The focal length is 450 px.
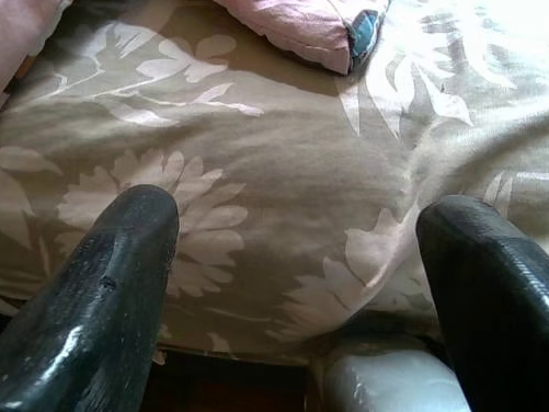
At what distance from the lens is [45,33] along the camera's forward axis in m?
0.246

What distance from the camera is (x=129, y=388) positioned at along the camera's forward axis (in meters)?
0.069

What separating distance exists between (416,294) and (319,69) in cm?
13.5

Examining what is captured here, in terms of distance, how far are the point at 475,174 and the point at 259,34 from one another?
143 mm

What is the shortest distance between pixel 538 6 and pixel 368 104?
147mm

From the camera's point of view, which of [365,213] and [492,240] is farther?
[365,213]

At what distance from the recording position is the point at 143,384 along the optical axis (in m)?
0.077

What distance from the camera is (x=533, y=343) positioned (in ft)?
0.205

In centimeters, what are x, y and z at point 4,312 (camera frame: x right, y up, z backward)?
(-23.4, -9.3, -37.8)

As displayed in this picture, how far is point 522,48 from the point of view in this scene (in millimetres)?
262

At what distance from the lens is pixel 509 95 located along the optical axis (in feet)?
0.800

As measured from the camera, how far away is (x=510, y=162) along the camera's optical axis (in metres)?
0.227

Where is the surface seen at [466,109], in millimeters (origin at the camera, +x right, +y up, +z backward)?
(107, 54, -245)

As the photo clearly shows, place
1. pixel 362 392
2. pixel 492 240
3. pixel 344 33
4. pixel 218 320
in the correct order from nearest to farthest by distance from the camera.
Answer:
1. pixel 492 240
2. pixel 362 392
3. pixel 344 33
4. pixel 218 320

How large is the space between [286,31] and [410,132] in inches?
3.50

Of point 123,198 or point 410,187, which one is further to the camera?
point 410,187

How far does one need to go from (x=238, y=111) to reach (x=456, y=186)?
122 millimetres

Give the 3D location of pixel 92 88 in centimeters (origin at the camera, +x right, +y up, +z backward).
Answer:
(-10.7, 6.9, -25.2)

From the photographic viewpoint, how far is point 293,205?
233 millimetres

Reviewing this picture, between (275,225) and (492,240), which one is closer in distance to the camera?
(492,240)

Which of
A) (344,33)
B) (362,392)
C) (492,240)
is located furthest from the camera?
(344,33)

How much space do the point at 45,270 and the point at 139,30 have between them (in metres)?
0.166

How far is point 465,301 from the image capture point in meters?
0.082
